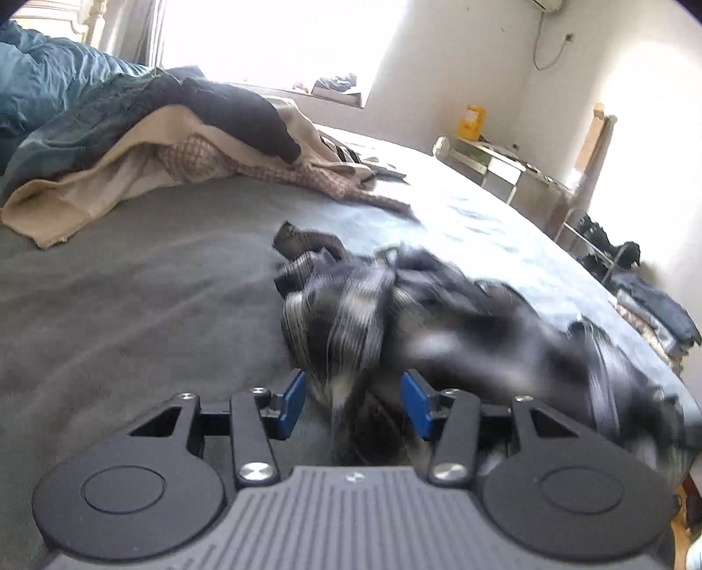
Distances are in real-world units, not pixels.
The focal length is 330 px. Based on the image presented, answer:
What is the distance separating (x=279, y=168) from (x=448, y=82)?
83.78 inches

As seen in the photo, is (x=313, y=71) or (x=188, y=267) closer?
(x=188, y=267)

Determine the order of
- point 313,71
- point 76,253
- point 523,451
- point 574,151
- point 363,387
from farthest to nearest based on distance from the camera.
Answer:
point 313,71 → point 574,151 → point 76,253 → point 363,387 → point 523,451

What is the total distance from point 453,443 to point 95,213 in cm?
46.9

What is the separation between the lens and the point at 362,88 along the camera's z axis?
2.067m

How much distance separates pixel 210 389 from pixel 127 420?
2.41 inches

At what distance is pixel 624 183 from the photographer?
1.348m

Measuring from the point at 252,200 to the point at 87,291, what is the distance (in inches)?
11.95

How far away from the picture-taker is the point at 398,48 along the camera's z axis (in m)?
1.806

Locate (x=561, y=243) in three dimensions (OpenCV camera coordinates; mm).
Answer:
(1248, -339, 1683)

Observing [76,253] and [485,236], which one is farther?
[485,236]

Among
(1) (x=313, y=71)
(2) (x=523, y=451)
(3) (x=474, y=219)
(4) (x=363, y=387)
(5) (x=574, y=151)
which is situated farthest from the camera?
(1) (x=313, y=71)

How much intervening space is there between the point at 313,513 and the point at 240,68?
294.6 cm

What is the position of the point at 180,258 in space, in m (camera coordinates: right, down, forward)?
(-0.177, -0.041, 0.298)

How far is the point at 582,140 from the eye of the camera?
1.610 meters

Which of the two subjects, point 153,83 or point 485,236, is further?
point 485,236

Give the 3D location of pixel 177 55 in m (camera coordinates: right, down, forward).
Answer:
(-1.363, -1.873, 1.699)

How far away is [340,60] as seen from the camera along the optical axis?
86.59 inches

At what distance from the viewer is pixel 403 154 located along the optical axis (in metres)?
1.254

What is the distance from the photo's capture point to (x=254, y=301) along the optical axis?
277 mm

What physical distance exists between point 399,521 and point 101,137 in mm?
571

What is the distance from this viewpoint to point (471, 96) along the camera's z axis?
2040mm

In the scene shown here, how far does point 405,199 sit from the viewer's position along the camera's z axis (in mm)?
617
